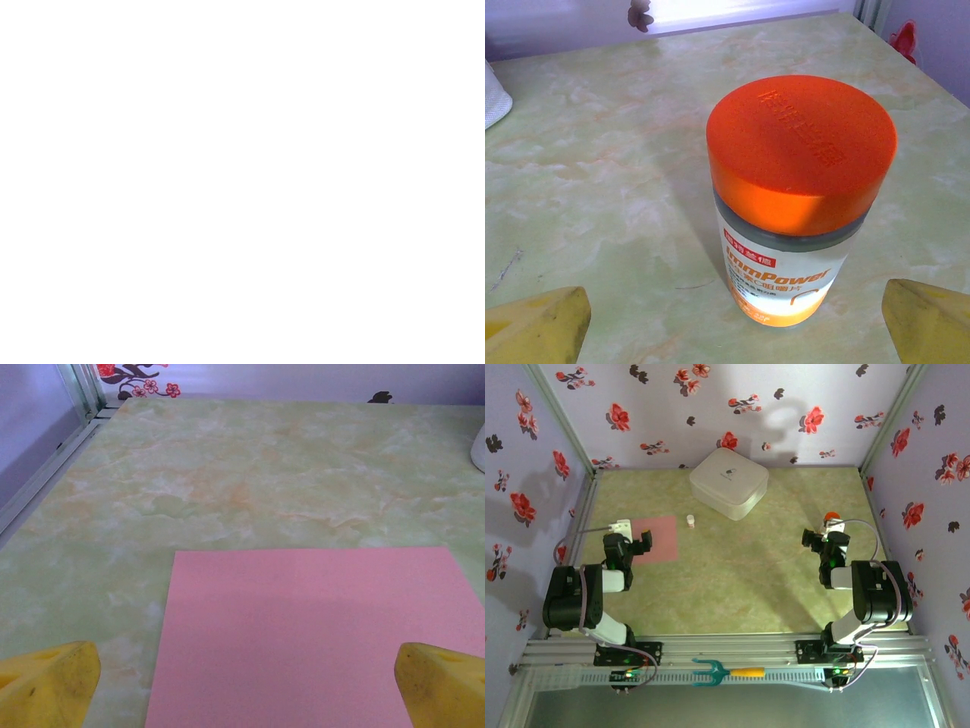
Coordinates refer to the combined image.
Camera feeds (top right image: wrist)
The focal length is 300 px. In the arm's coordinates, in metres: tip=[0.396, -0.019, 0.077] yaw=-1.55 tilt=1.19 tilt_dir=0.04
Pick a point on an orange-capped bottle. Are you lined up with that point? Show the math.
Orange-capped bottle: at (799, 197)
Going straight down, the gripper lands at: (743, 353)
Error right in the image ≈ 0.016 m
Error up in the image ≈ 0.006 m
Image right, in the arm's axes = (cos(yaw), sin(yaw)) = (cos(-1.55), sin(-1.55)) = (0.021, -1.000)
Image up, in the arm's axes = (-sin(yaw), cos(yaw)) = (1.000, 0.021)
Move = error right × image right + error up × image up = 0.016 × (0.021, -1.000) + 0.006 × (1.000, 0.021) = (0.006, -0.016) m
Goal = tip + move = (0.396, -0.019) + (0.006, -0.016) = (0.402, -0.035) m
Length of the move = √(0.006² + (-0.016)²) = 0.017 m
Lined up (within 0.02 m)? 0.017 < 0.02, so yes
